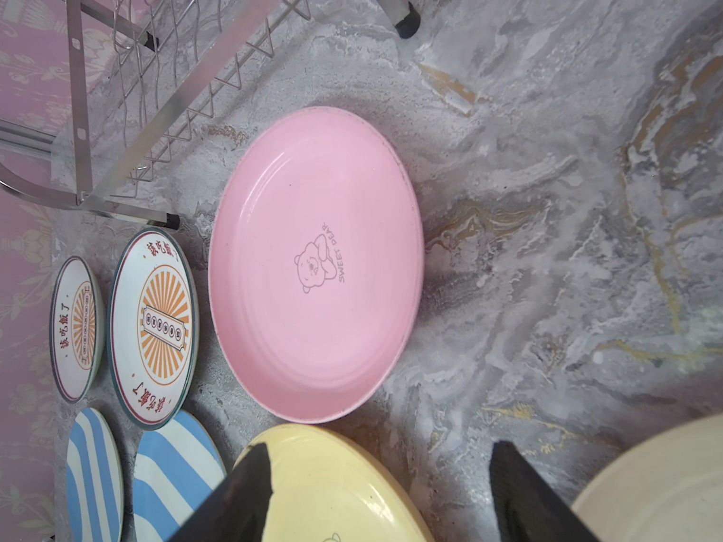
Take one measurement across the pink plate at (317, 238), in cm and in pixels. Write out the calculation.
True size ~ 19.5 cm
Edges: (316, 107), (316, 422)
Size in pixels = 422 - 107 = 315 px
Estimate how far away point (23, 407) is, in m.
0.601
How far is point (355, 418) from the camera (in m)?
0.223
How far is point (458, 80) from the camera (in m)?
0.192
